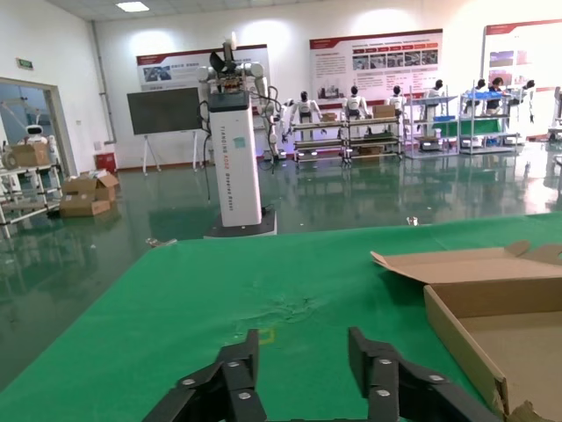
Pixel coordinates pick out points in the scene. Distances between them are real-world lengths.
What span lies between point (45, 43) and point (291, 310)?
6.948 m

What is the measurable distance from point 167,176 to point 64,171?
176.8 centimetres

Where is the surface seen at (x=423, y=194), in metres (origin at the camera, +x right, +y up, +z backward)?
(1.639, 0.164, -3.881)

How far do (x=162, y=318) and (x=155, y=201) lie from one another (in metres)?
4.392

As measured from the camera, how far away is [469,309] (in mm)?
486

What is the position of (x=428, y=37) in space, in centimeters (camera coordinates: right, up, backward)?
(275.6, 316.7, -629.2)

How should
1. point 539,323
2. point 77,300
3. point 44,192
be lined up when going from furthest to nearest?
point 44,192 > point 77,300 > point 539,323

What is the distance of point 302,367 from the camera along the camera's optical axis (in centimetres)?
43.2

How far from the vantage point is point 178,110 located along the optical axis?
654.6 cm

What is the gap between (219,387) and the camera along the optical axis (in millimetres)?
141

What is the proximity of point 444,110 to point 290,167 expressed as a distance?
2.955 meters

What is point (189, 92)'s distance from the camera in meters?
6.473

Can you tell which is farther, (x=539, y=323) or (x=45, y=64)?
(x=45, y=64)

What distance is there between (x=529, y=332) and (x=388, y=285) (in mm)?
212

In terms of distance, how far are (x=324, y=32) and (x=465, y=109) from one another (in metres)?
2.879

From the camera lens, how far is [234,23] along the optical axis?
21.061 ft

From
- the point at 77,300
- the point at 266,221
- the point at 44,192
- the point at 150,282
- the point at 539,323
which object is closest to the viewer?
the point at 539,323

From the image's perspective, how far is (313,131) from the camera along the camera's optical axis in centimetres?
609.8

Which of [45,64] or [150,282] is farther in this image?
[45,64]

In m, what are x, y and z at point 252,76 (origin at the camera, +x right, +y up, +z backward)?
(-0.192, 0.970, -2.523)

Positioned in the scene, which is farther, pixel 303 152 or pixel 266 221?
pixel 303 152

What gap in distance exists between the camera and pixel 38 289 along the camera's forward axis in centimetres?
262.8

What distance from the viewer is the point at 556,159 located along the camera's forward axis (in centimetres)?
475.2
